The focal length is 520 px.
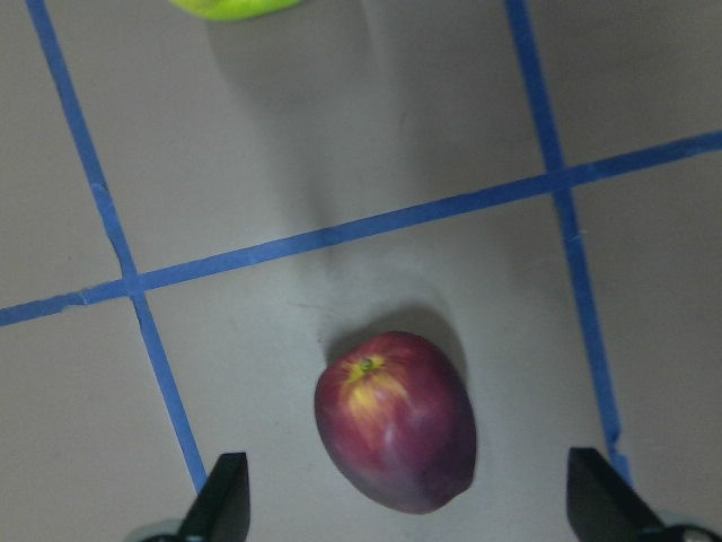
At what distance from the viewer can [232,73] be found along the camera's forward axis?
26.7 cm

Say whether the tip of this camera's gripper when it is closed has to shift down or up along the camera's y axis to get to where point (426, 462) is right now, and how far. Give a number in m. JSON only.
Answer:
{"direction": "down", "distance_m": 0.031}

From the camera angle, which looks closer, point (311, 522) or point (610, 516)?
point (610, 516)

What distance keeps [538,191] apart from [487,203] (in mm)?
26

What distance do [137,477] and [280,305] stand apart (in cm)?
13.9

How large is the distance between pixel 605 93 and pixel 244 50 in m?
0.181

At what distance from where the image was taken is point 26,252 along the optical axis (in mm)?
289

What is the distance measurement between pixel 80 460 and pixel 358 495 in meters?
0.167

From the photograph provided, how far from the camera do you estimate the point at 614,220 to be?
0.268m

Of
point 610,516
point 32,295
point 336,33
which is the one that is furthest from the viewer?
point 32,295

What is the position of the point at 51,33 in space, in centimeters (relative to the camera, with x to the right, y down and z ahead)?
(-16.1, -12.3, 26.8)

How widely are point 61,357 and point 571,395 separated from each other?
288mm

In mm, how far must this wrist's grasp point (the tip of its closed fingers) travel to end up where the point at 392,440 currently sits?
82

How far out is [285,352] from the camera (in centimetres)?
29.1

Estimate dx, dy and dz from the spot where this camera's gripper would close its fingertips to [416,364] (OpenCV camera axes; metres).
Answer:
(0.013, -0.014, 0.090)

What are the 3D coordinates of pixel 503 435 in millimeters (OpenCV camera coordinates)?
(78, 90, 292)

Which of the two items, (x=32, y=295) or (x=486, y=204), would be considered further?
(x=32, y=295)

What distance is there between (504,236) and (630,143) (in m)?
0.076

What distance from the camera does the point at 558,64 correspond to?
10.11 inches

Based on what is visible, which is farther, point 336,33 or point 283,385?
point 283,385

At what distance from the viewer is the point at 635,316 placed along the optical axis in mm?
276

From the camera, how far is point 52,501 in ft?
1.042

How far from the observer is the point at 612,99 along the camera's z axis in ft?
0.847

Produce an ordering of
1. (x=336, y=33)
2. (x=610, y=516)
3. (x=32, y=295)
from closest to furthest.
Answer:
(x=610, y=516)
(x=336, y=33)
(x=32, y=295)

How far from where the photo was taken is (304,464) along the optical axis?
30.2 centimetres

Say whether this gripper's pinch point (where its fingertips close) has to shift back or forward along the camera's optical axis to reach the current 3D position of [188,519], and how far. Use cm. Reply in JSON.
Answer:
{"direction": "back", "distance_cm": 4.8}

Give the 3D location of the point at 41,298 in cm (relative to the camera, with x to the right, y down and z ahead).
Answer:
(-18.2, 1.4, 29.4)
